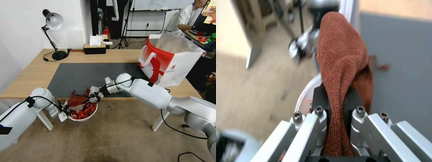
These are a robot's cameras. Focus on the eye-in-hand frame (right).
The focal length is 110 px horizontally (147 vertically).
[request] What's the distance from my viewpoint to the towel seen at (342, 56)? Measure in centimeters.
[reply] About 12.2 cm.
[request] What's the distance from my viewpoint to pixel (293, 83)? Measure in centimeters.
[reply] About 118.9 cm.
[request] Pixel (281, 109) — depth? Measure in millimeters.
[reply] About 1023 mm.
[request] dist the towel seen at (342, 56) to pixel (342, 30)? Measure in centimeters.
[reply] About 3.1 cm.
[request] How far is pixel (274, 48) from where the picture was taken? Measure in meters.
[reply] About 1.495 m.
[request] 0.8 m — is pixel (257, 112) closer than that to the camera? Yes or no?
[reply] No.
